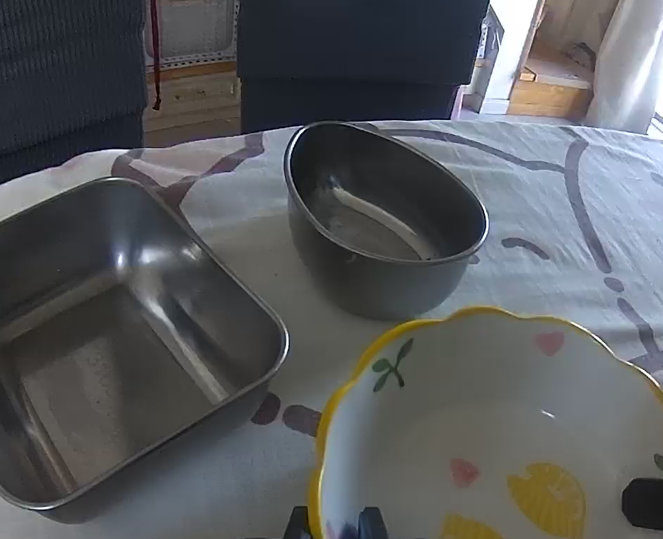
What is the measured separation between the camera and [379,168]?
0.923 feet

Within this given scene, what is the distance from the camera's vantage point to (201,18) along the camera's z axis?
5.274 ft

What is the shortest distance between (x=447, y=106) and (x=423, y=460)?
0.823m

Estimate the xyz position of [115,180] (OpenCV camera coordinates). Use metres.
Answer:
(-0.097, -0.044, 0.226)

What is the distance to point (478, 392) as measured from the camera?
190mm

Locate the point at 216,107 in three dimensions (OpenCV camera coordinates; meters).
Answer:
(-0.409, -0.607, 1.845)

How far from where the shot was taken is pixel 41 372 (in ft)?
0.653

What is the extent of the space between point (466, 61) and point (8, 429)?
0.857m

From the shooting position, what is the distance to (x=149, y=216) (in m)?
0.226

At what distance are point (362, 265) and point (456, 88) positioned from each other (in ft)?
2.501

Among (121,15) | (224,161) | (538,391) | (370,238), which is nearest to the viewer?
(538,391)

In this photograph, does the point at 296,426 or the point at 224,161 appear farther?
the point at 224,161

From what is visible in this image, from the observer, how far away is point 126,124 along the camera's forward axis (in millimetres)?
696

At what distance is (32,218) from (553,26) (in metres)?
3.032

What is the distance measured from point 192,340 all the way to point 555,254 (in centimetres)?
21.1

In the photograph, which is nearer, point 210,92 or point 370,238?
point 370,238

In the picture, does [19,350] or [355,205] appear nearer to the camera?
[19,350]

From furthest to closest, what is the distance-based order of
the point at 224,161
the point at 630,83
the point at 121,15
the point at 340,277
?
1. the point at 630,83
2. the point at 121,15
3. the point at 224,161
4. the point at 340,277

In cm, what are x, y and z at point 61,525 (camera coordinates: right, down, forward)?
(-9.8, 8.5, 15.4)

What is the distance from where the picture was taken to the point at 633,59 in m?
2.147

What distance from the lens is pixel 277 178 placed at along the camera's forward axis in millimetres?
311

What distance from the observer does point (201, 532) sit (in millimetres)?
159

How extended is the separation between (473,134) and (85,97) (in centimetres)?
51.0
